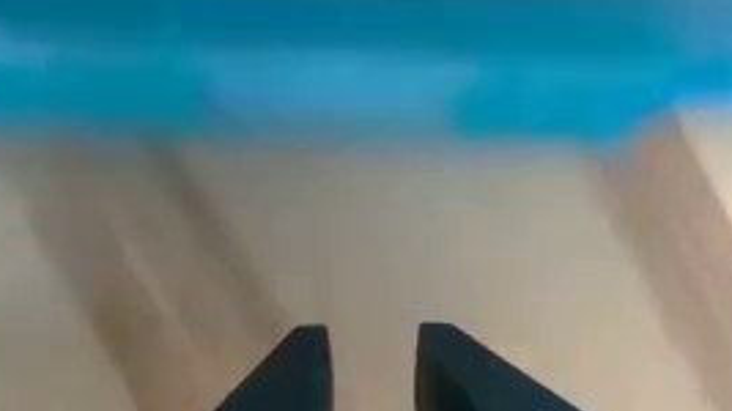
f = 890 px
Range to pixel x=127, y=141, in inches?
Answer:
around 5.1 in
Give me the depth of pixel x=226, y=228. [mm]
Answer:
around 133 mm
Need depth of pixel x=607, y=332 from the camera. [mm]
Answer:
around 147 mm
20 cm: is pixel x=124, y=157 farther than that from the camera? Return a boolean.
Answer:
false
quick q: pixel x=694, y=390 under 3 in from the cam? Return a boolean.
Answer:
false
